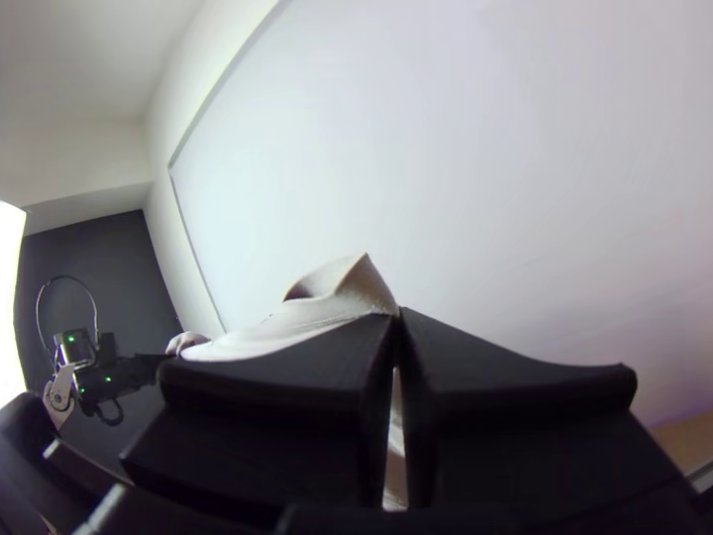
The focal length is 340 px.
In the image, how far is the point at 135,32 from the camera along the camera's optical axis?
86.2 cm

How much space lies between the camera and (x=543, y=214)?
461 millimetres

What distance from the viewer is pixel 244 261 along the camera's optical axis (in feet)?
3.161

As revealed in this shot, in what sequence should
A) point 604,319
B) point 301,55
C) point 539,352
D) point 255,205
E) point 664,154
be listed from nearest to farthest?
point 664,154
point 604,319
point 539,352
point 301,55
point 255,205

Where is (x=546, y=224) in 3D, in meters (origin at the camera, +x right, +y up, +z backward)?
(0.290, 0.061, -0.463)

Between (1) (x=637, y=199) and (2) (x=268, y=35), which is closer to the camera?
(1) (x=637, y=199)

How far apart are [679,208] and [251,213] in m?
0.940

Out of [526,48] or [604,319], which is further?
[604,319]

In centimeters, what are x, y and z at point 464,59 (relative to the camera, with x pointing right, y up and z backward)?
(16.5, 32.4, -44.2)

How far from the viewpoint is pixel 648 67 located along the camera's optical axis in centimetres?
27.9

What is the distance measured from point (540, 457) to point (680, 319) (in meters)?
0.596

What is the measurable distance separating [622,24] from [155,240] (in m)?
1.907

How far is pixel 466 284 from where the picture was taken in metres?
0.577

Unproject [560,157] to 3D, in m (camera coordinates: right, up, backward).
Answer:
(0.298, 0.157, -0.414)

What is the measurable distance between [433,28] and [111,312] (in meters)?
1.910

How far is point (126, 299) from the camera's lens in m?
1.543

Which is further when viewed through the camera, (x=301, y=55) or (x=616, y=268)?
(x=301, y=55)

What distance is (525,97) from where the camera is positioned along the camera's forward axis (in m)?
0.412

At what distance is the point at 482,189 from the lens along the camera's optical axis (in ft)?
1.654

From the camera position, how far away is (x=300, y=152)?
0.708m

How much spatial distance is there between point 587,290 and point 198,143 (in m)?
1.134

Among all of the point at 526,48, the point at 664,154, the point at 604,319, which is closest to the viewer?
the point at 664,154

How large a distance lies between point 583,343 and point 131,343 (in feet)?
6.337
